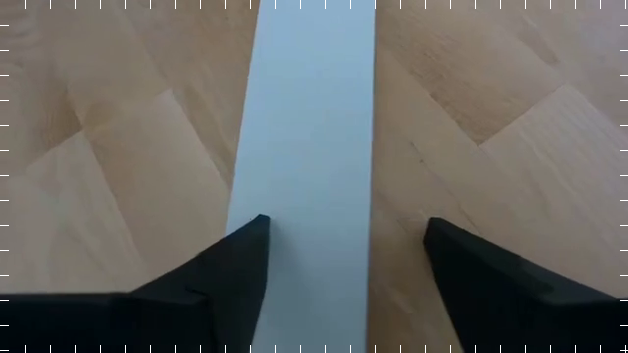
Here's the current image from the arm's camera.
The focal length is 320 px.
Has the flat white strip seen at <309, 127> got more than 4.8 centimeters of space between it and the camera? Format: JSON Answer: {"value": true}
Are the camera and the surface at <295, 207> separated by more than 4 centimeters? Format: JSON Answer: {"value": true}
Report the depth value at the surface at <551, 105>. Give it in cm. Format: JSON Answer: {"value_cm": 11.2}
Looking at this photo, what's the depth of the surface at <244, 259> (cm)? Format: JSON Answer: {"value_cm": 7.7}
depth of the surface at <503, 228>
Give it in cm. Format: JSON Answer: {"value_cm": 10.4}
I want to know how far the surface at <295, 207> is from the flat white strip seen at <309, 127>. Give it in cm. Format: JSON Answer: {"value_cm": 2.9}
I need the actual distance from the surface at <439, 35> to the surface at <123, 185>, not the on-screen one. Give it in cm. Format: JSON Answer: {"value_cm": 13.5}
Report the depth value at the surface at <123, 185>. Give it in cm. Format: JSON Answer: {"value_cm": 12.1}
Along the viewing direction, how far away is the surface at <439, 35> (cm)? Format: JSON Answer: {"value_cm": 12.3}
